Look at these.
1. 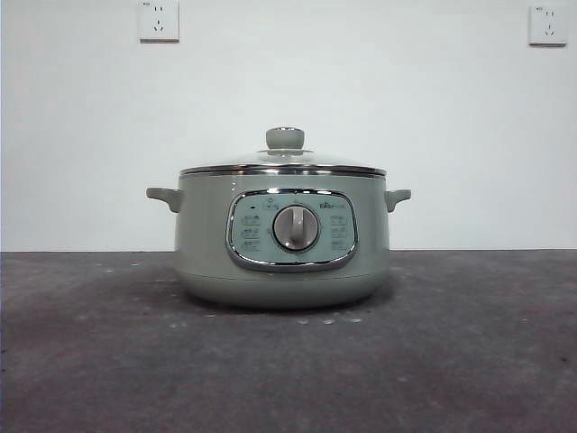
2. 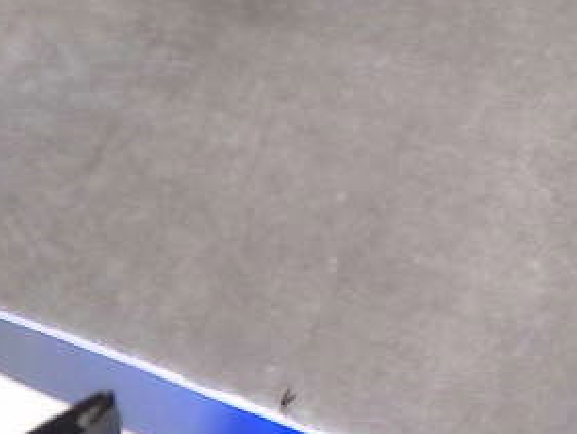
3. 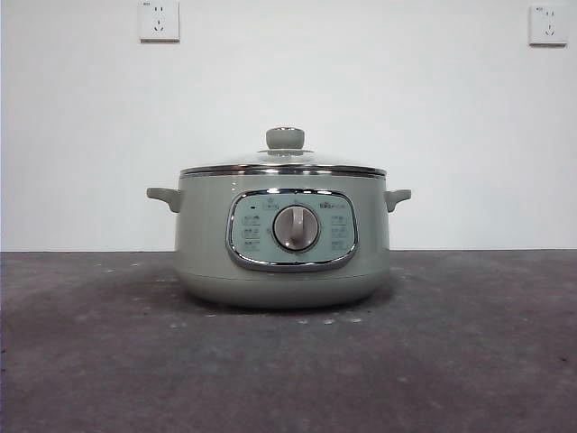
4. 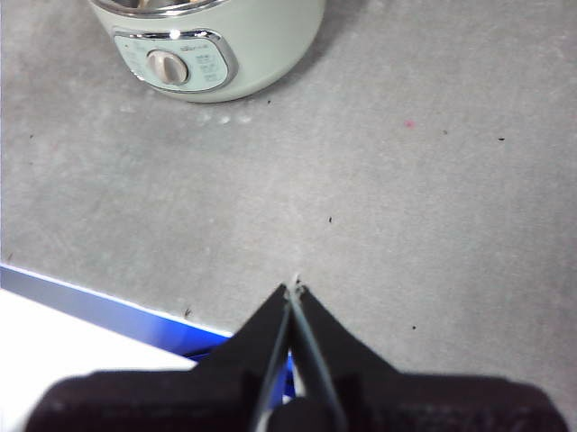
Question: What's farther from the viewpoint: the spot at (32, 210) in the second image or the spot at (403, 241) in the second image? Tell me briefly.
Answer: The spot at (32, 210) in the second image, by depth.

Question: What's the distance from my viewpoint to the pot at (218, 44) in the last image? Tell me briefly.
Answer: About 372 millimeters from the camera.

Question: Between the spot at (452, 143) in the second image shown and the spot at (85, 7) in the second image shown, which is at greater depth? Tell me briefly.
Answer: The spot at (85, 7) in the second image shown is the farther one.

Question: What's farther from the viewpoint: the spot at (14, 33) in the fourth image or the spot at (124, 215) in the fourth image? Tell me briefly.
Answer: The spot at (14, 33) in the fourth image, I'd say.

